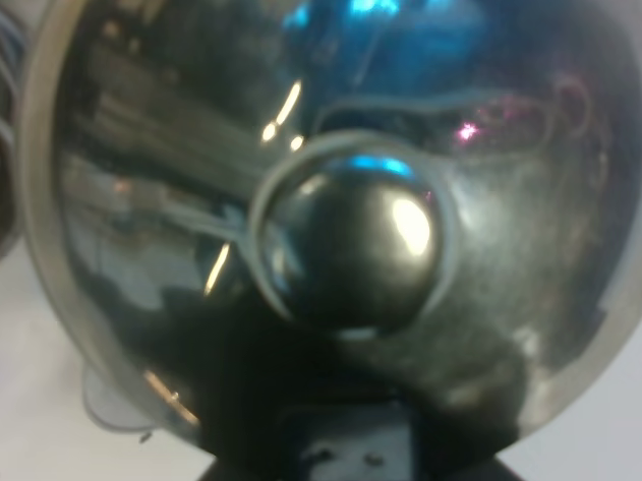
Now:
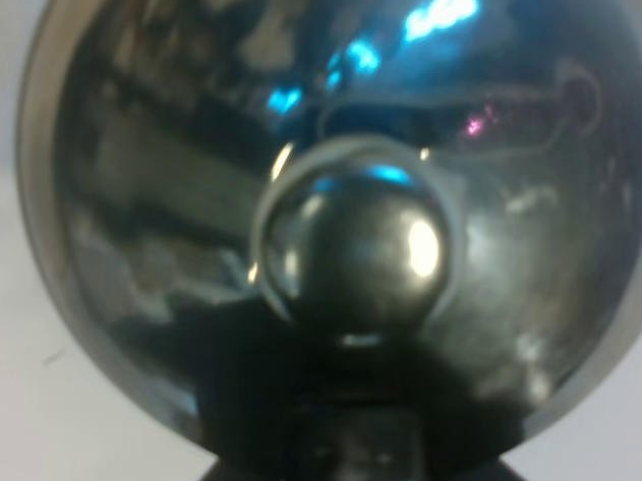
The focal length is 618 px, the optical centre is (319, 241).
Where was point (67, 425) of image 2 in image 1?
out of view
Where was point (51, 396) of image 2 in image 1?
out of view
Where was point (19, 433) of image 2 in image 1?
out of view
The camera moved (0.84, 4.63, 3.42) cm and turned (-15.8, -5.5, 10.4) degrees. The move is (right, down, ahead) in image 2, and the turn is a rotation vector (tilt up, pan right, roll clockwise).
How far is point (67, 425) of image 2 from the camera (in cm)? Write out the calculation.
Match in image 1: out of view, so can't triangulate
Estimated depth ≈ 31.8 cm
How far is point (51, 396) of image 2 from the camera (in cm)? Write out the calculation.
Match in image 1: out of view, so can't triangulate
Estimated depth ≈ 31.6 cm
